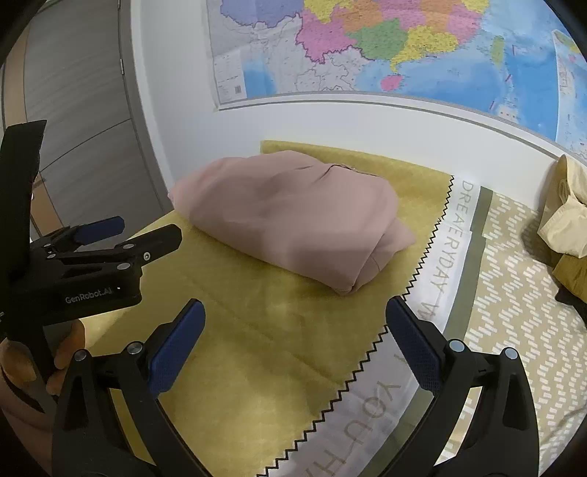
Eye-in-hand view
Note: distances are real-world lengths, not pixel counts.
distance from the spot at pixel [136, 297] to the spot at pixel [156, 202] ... 1.252 m
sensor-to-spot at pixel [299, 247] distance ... 0.202 m
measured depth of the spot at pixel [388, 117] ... 0.301 m
